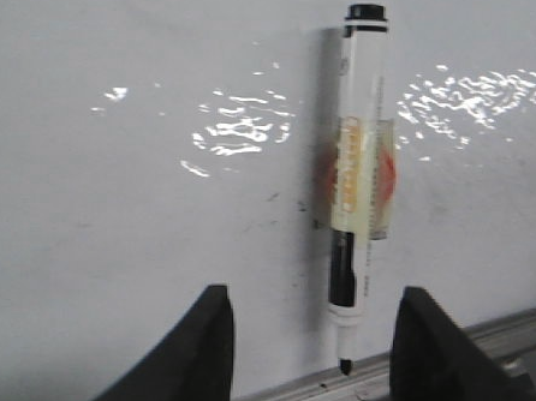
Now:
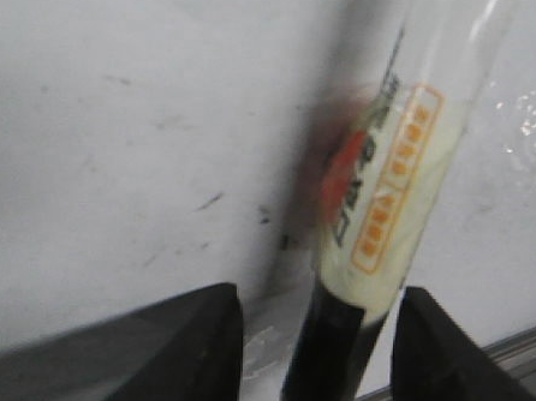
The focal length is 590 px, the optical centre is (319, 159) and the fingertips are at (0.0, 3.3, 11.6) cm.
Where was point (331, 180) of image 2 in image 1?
[328, 176]
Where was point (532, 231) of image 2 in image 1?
[486, 228]
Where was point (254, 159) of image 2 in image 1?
[290, 173]
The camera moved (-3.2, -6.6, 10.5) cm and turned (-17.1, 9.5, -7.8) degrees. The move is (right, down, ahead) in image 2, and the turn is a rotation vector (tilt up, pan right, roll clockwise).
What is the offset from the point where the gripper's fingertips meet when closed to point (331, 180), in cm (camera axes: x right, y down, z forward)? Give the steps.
Match in image 1: (328, 176)
Lens distortion: small
With the camera's turn undone = (328, 176) rotated by (17.1, -9.5, 7.8) degrees = (238, -11)
Parallax in y = -11 - 180 = -191 px
Pixels from centre = -11 - 159 = -170 px
Depth = (focal length * move down - pixels from centre * move ahead) / parallax = (590 * (-6.6) - (-170) * 10.5) / (-191) = (-3894 - (-1785)) / (-191) = -2109 / (-191) = 11.0 cm
Right of the camera = (x - centre x) * depth / focal length = (331 - 319) * 11.0 / 590 = 0.2 cm
Down from the camera = (y - centre y) * depth / focal length = (180 - 159) * 11.0 / 590 = 0.4 cm
Offset = (right, down, depth) - fingertips = (0.2, 0.4, 11.0) - (0.0, 3.3, 11.6) = (0.2, -2.9, -0.6) cm
Would closing now pinch that exact spot? no
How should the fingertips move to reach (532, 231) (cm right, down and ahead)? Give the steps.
Match in image 1: (486, 228)
Lens distortion: small
With the camera's turn undone = (486, 228) rotated by (17.1, -9.5, 7.8) degrees = (386, 66)
Parallax in y = 66 - 231 = -165 px
Pixels from centre = 66 - 159 = -93 px
Depth = (focal length * move down - pixels from centre * move ahead) / parallax = (590 * (-6.6) - (-93) * 10.5) / (-165) = (-3894 - (-976.5)) / (-165) = -2917.5 / (-165) = 17.7 cm
Right of the camera = (x - centre x) * depth / focal length = (532 - 319) * 17.7 / 590 = 6.4 cm
Down from the camera = (y - centre y) * depth / focal length = (231 - 159) * 17.7 / 590 = 2.2 cm
Offset = (right, down, depth) - fingertips = (6.4, 2.2, 17.7) - (0.0, 3.3, 11.6) = (6.4, -1.1, 6.1) cm
Would closing now pinch that exact spot? no
